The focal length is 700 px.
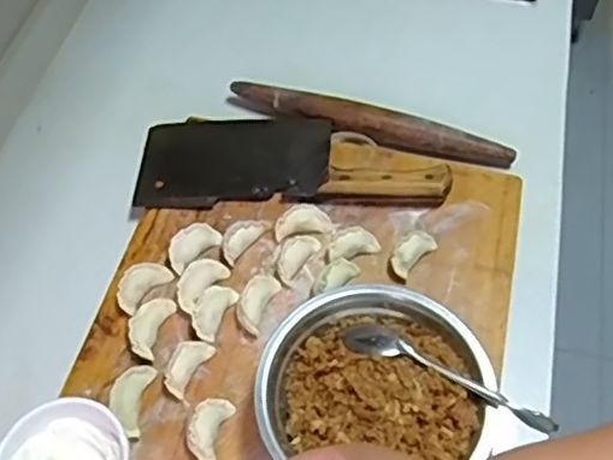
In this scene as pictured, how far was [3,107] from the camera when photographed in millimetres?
772

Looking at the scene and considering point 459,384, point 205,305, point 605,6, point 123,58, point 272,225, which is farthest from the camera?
point 605,6

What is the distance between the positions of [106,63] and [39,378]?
37.6 centimetres

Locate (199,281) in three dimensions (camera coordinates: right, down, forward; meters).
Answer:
(-0.095, 0.046, 0.624)

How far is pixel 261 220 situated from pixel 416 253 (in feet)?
0.488

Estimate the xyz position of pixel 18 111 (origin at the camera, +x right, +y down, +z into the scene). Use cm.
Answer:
(-32.0, -13.2, 77.7)

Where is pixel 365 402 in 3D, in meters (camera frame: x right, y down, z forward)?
(0.043, 0.126, 0.512)

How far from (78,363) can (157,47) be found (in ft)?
1.332

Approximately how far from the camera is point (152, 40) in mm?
840

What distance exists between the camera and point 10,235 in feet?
2.359

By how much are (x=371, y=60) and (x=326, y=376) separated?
0.524 metres

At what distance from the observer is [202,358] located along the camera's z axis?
59.0 cm

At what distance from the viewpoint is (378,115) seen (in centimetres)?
74.4

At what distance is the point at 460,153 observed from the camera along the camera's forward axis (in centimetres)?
73.7

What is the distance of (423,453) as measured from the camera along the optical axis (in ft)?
1.645

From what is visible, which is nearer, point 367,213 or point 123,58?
point 367,213

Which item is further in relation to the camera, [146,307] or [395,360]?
[146,307]

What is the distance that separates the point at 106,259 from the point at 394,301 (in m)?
0.298

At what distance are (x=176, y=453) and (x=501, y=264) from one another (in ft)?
1.092

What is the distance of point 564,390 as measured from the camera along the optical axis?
1.461 meters

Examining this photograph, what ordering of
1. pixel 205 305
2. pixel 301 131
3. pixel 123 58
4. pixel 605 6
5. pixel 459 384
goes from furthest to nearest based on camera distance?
pixel 605 6, pixel 123 58, pixel 301 131, pixel 205 305, pixel 459 384

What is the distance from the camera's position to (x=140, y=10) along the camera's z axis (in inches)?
33.48

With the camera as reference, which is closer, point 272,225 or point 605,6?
point 272,225
